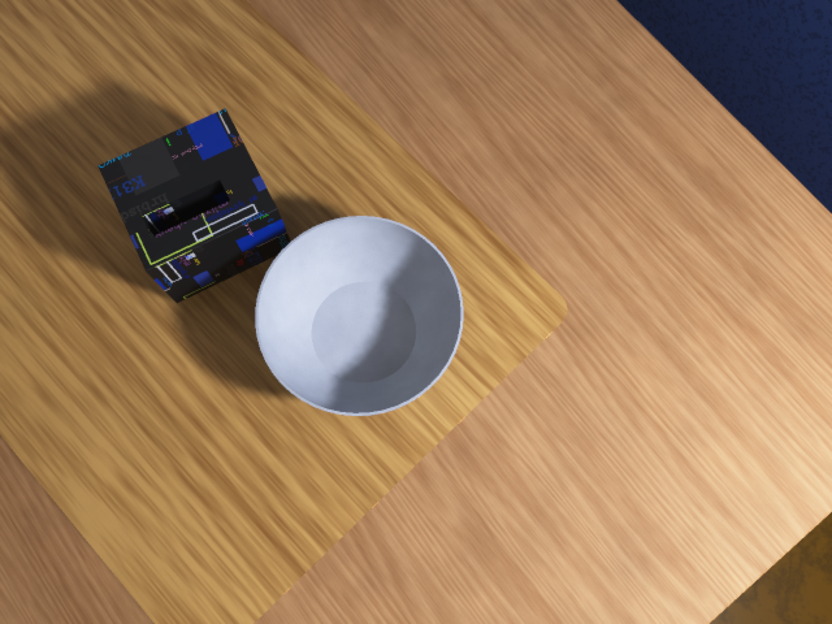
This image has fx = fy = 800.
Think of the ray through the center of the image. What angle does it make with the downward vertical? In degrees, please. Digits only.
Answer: 16
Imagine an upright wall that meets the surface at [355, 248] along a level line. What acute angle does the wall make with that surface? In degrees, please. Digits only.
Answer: 35
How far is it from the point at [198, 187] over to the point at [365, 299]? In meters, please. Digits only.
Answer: 0.15
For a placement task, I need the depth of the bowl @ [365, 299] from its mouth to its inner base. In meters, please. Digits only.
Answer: 0.05
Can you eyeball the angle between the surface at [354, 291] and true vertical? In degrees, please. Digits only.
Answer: 90
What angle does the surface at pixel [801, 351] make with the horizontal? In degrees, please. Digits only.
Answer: 0
